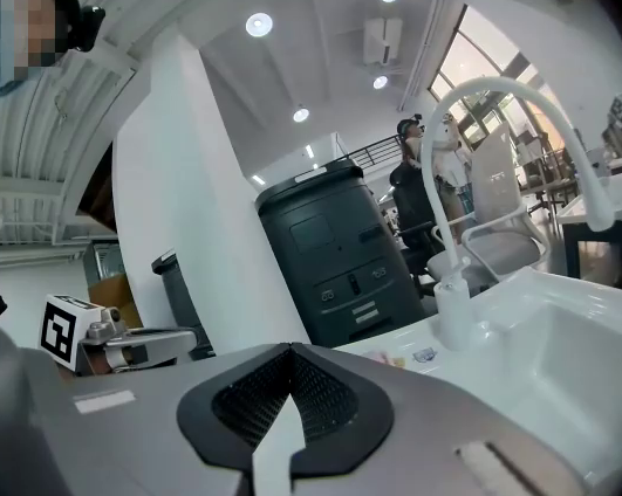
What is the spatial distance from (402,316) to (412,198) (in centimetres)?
101.7

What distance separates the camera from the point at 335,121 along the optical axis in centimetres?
530.2

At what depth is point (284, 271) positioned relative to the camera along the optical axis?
2.274 ft

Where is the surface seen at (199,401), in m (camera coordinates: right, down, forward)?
(-0.035, 0.050, 0.038)

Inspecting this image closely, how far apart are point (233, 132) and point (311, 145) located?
2.607m

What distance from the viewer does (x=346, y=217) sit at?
0.713 m

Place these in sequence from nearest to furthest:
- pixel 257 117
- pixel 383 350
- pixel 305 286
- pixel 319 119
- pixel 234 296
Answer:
pixel 383 350
pixel 234 296
pixel 305 286
pixel 257 117
pixel 319 119

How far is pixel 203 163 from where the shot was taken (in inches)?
16.42

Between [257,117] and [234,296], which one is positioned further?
[257,117]

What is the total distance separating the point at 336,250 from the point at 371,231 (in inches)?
6.79

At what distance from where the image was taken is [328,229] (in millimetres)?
703

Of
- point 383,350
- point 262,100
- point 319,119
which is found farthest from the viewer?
point 319,119

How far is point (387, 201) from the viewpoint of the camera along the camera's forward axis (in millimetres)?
5192

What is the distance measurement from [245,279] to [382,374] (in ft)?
1.330

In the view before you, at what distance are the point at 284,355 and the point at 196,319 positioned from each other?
38.37 inches

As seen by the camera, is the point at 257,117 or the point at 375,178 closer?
the point at 257,117

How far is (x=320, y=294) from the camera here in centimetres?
68.4

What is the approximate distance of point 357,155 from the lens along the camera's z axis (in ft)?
18.459

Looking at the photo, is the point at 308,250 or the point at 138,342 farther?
the point at 308,250

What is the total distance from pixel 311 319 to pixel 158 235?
102.7cm

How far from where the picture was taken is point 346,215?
2.342 ft

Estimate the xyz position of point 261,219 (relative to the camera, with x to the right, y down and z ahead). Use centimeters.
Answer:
(-20.8, -12.4, 72.5)

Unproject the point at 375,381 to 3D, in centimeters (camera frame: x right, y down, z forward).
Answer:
(2.7, 5.3, 5.9)
